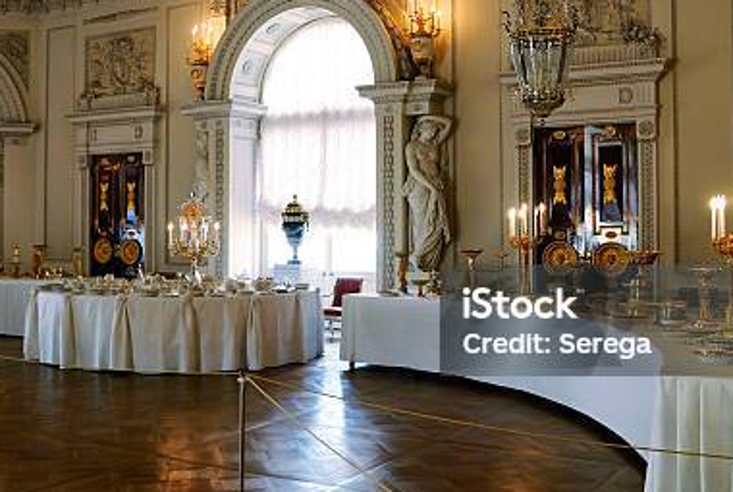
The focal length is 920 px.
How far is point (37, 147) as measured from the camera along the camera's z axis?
46.1 feet

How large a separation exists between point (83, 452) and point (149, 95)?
7.99 meters

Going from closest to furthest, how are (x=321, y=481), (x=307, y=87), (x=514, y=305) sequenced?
(x=321, y=481), (x=514, y=305), (x=307, y=87)

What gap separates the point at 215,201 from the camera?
12.2 metres

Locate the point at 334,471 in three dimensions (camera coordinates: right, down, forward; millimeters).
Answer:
(-187, 1304, 5393)

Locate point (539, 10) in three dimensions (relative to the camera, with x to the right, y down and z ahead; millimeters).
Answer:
(1059, -1444, 5580)

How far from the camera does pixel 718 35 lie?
29.3 ft

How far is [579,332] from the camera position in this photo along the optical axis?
7070mm

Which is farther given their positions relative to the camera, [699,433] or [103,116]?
[103,116]

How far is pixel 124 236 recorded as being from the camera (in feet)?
43.6

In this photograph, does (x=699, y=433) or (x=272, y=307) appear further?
(x=272, y=307)

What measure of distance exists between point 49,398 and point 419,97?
17.4 feet

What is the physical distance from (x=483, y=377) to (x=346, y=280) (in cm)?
372

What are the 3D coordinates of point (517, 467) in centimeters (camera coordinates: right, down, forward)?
(89, 130, 551)

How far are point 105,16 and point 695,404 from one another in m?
11.4

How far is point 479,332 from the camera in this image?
27.5 feet

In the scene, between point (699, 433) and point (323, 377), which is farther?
point (323, 377)

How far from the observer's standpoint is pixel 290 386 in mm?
7293

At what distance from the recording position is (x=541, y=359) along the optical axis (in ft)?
24.9

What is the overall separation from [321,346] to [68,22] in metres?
7.19

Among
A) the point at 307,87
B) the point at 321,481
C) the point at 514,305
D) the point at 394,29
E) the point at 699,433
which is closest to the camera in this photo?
the point at 699,433

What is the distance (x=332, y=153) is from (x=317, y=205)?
0.77 m

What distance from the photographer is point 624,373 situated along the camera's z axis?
5.81 meters
